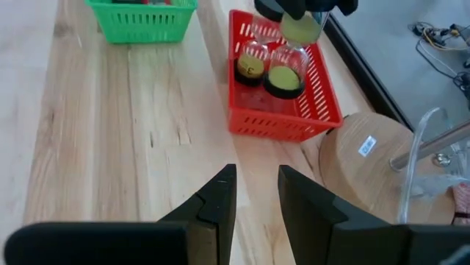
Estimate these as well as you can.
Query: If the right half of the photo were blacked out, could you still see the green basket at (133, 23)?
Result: Yes.
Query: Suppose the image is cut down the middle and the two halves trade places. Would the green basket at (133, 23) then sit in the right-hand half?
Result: Yes.
